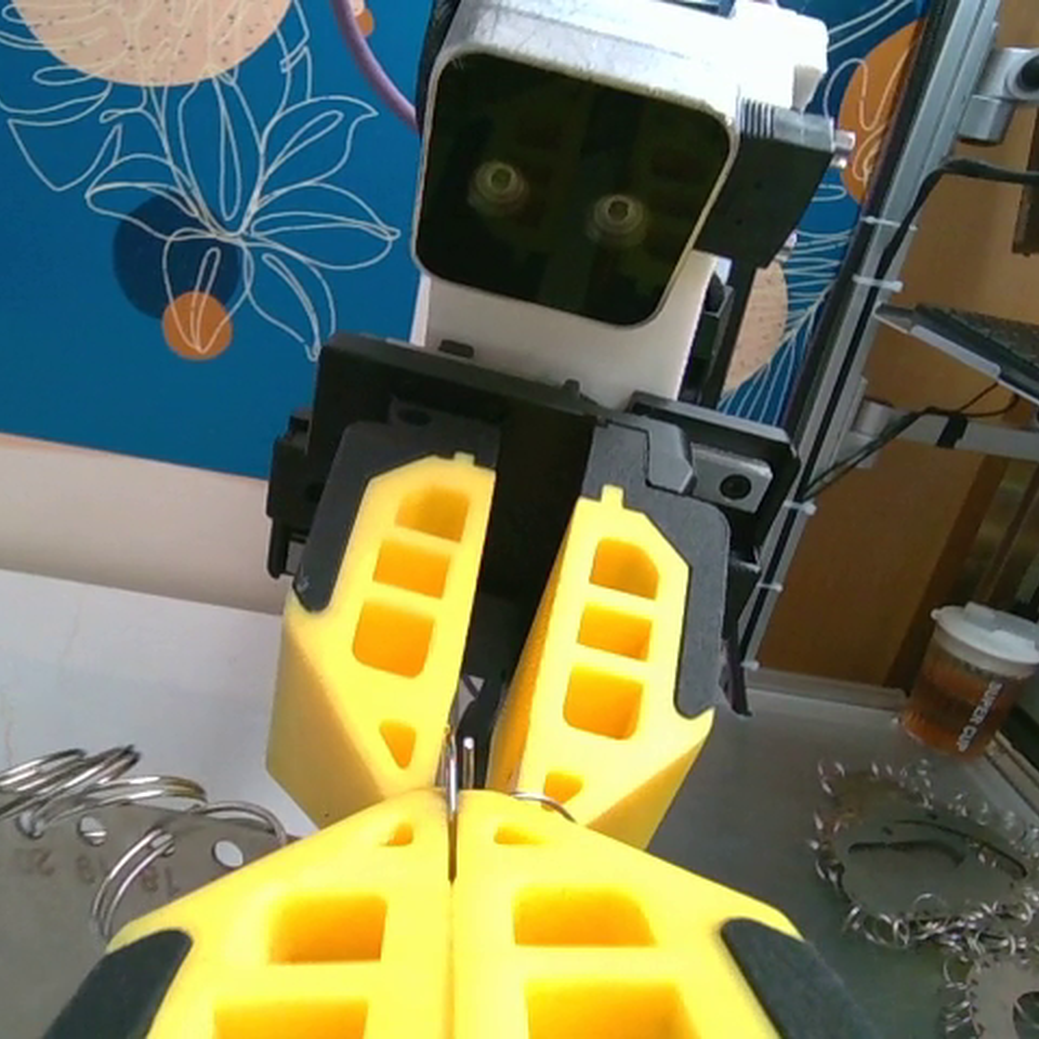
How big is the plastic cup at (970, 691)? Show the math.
Physical size ≈ 14.2 cm
Edge pixels: (950, 753), (997, 611)
Size in pixels = √((997 - 950)² + (753 - 611)²) = 150 px
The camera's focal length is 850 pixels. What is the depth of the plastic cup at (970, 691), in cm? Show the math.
Distance from the camera = focal length × physical size / size in pixels = 850 × 14.2 / 150 = 80.5 cm
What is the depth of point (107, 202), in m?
0.716
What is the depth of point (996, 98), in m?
0.644
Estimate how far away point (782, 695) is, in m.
0.856
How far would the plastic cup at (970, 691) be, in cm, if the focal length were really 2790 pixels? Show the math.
Distance from the camera = focal length × physical size / size in pixels = 2790 × 14.2 / 150 = 264.1 cm
